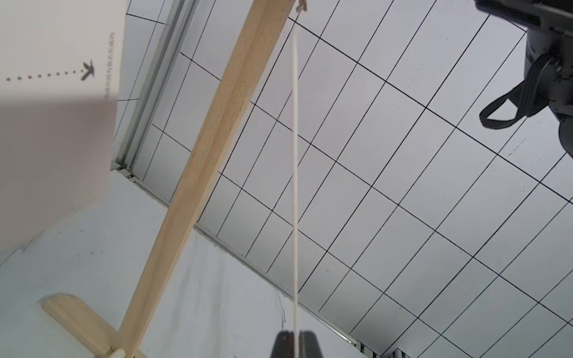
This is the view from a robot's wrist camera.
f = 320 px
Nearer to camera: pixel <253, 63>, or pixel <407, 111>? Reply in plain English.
Between pixel <253, 63> and pixel <407, 111>, the one more in the foreground is pixel <253, 63>.
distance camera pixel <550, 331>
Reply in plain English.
Looking through the camera, pixel <550, 331> is about 591 millimetres away.
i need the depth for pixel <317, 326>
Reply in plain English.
In this image, the depth of pixel <317, 326> is roughly 613 millimetres.
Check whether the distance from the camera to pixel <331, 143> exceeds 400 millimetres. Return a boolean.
True
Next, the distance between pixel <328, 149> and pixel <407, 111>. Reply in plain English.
The distance of pixel <328, 149> from pixel <407, 111> is about 150 millimetres.
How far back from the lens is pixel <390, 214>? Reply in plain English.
The distance between the lens and pixel <390, 214> is 608 millimetres.
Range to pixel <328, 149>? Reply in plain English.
Pixel <328, 149> has a depth from the camera of 607 millimetres.
